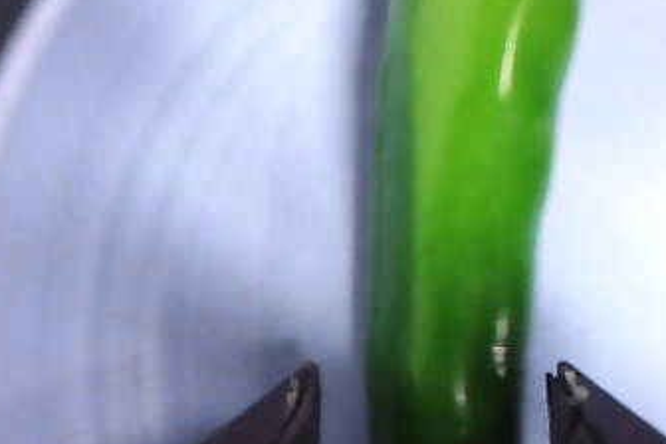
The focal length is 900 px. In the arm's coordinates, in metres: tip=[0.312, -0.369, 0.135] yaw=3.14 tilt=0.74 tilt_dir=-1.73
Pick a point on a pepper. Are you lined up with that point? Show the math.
Pepper: pixel (474, 234)
Where the gripper would land, going straight down: (429, 404)
Offset right in the picture ~ 0.007 m
Offset up in the picture ~ 0.025 m
Picture right, in the arm's axes = (cos(yaw), sin(yaw)) = (cos(3.14), sin(3.14)) = (-1.000, 0.002)
Picture up, in the arm's axes = (-sin(yaw), cos(yaw)) = (-0.002, -1.000)
Move = offset right * picture right + offset up * picture up = 0.007 * (-1.000, 0.002) + 0.025 * (-0.002, -1.000) = (-0.007, -0.025) m
Target = tip + move = (0.312, -0.369) + (-0.007, -0.025) = (0.305, -0.394) m
Length of the move = sqrt((-0.007)**2 + (-0.025)**2) = 0.026 m
Lined up (within 0.02 m)? 0.026 >= 0.02, so no
